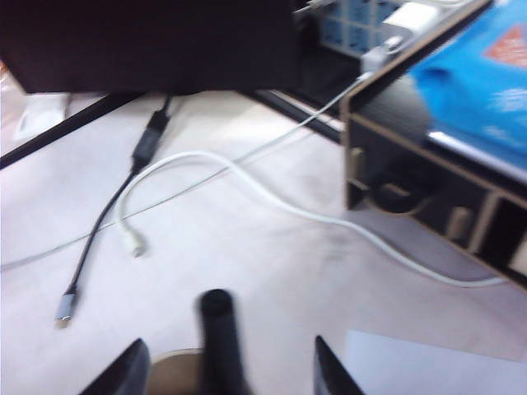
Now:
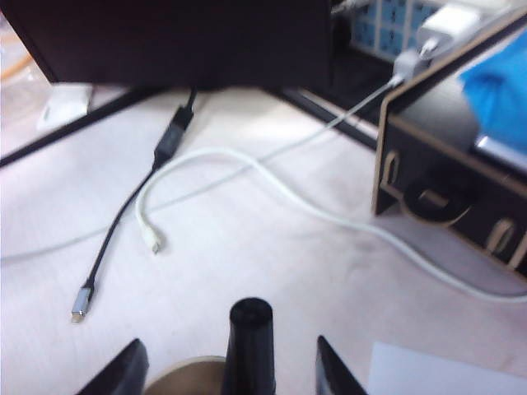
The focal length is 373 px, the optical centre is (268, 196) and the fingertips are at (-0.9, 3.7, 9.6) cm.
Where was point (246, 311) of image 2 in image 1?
[211, 301]
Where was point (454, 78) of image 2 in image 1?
[409, 72]
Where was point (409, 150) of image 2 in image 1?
[369, 144]
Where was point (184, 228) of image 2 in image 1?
[163, 231]
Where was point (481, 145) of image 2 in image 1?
[434, 136]
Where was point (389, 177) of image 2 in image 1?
[356, 171]
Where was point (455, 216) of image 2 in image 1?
[415, 206]
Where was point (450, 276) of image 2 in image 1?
[417, 264]
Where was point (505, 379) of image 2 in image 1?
[472, 359]
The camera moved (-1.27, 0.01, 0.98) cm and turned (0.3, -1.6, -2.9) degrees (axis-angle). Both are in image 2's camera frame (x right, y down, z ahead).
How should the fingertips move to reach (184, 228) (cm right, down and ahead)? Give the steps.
Match in image 1: (163, 231)
Lens distortion: small, but the shift is too small to rely on once the turn is undone
Depth by eye ≈ 34.9 cm
Right of the camera = (x - centre x) · depth / focal length = (184 - 268) · 34.9 / 373 = -7.9 cm
Down from the camera = (y - centre y) · depth / focal length = (228 - 196) · 34.9 / 373 = 3.0 cm
From the fingertips = (right, down, depth) - fingertips = (-7.9, 3.0, 34.9) - (-0.9, 3.7, 9.6) = (-7.0, -0.7, 25.3) cm
Would closing now pinch that exact spot? no
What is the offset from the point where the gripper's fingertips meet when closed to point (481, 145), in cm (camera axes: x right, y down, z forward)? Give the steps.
Match in image 1: (434, 136)
Lens distortion: small
Corrected for the turn = (434, 136) rotated by (-0.3, 1.6, 2.9) degrees = (449, 146)
Disparity in x = 449 - 481 = -32 px
Pixels from centre = 449 - 268 = 181 px
Depth = (focal length · move right - pixels from centre · move ahead) / disparity = (373 · (-1.27) - 181 · 0.98) / (-32) = (-473.71 - 177.38) / (-32) = -651.09 / (-32) = 20.3 cm
Right of the camera = (x - centre x) · depth / focal length = (481 - 268) · 20.3 / 373 = 11.6 cm
Down from the camera = (y - centre y) · depth / focal length = (145 - 196) · 20.3 / 373 = -2.8 cm
From the fingertips = (right, down, depth) - fingertips = (11.6, -2.8, 20.3) - (-0.9, 3.7, 9.6) = (12.5, -6.5, 10.7) cm
Would closing now pinch that exact spot? no
